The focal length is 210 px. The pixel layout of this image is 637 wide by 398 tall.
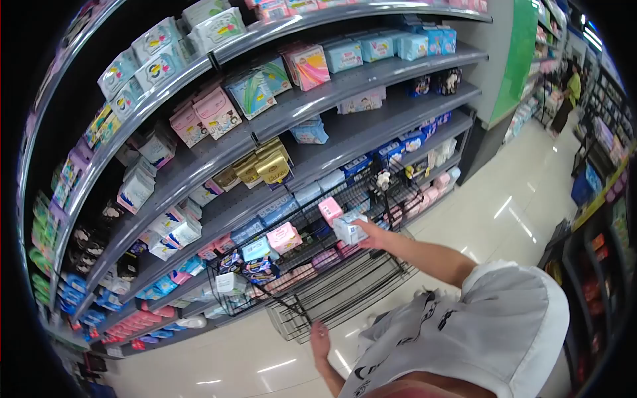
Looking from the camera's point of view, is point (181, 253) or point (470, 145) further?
point (470, 145)

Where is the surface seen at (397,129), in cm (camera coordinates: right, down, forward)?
(28.4, -30.1, 79.9)

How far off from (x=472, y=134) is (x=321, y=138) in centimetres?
129.5

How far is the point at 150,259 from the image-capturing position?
0.563 m

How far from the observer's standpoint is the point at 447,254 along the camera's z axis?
1.289ft

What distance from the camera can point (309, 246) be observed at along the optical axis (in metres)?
1.141

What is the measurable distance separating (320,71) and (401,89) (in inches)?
19.84

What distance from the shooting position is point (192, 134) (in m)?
0.510

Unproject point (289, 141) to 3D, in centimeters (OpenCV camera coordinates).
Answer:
(-16.2, -23.6, 78.0)

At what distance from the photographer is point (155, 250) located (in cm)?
54.8

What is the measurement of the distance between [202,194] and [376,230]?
635mm

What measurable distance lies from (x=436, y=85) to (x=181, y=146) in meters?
1.157

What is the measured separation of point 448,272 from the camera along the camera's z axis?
377mm

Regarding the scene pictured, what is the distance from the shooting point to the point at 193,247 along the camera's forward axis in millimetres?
671

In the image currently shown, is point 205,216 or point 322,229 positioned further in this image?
point 322,229

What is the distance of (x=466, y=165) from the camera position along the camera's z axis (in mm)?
1464

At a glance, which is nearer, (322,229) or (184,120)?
(184,120)

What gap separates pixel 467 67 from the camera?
76.5 centimetres

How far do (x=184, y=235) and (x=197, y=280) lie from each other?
1.528 feet

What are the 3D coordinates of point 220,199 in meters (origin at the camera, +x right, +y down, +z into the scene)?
(-0.428, -0.006, 0.717)

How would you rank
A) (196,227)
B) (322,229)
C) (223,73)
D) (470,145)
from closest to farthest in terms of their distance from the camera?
(223,73), (196,227), (322,229), (470,145)

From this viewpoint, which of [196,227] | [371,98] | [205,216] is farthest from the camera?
[371,98]

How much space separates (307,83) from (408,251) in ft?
1.773
